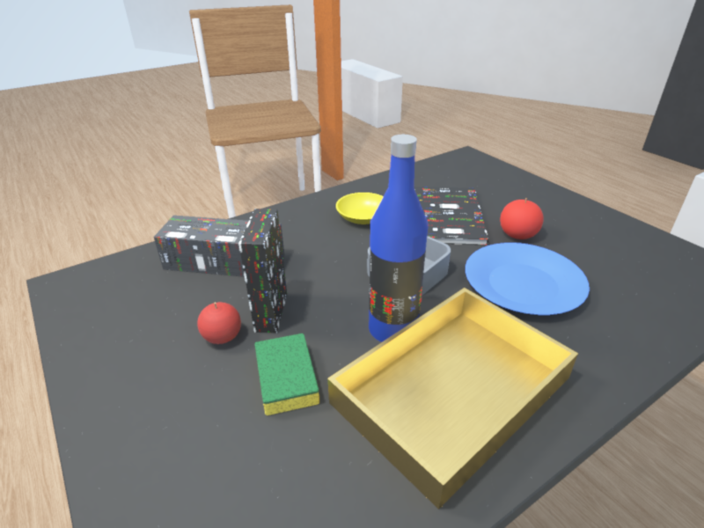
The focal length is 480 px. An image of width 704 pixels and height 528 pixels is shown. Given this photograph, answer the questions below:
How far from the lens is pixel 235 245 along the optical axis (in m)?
0.810

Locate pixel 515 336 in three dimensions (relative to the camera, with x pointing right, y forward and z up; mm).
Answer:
(235, 691, -105)

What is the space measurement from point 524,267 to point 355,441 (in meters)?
0.459

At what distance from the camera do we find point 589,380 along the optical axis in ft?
2.136

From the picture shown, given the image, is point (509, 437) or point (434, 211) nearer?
point (509, 437)

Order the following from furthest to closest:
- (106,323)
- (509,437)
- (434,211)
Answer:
(434,211) > (106,323) > (509,437)

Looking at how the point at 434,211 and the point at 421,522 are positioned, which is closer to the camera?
the point at 421,522

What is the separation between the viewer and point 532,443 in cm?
57.3

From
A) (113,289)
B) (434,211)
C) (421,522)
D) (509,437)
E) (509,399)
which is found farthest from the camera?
(434,211)

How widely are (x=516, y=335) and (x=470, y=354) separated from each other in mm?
71

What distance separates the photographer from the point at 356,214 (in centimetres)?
101.7

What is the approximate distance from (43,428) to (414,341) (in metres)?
1.188

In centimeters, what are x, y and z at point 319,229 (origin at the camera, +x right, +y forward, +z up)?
(-6.5, 97.7, 7.1)

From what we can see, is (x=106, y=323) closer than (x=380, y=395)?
No

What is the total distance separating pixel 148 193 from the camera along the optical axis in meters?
2.476

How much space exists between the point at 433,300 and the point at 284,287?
24.5 centimetres

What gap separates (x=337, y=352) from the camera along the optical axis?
0.698 metres

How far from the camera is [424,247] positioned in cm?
63.3

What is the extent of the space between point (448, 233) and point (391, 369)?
36.2cm

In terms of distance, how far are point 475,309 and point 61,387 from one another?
59.7cm

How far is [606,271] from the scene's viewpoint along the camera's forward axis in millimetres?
851

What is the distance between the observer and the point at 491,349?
695 mm

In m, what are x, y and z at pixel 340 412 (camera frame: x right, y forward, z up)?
(-0.015, 0.609, -0.188)
